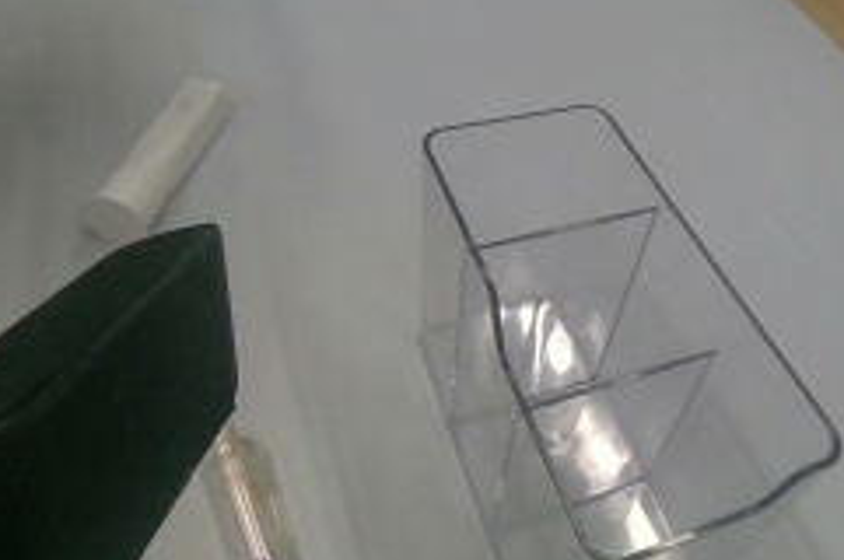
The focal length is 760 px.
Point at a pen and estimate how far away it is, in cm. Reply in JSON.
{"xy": [246, 491], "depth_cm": 24.6}
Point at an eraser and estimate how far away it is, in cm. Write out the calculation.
Location: (124, 208)
Endpoints: (138, 143), (182, 178)
Apparent size = √((182 − 138)² + (178 − 143)²) = 56 px
Real size ≈ 2.3 cm
Depth = focal length × real size ÷ apparent size = 760 × 2.3 ÷ 56 = 31.2 cm
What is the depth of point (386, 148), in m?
0.372
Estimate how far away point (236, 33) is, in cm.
42.2
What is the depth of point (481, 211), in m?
0.253
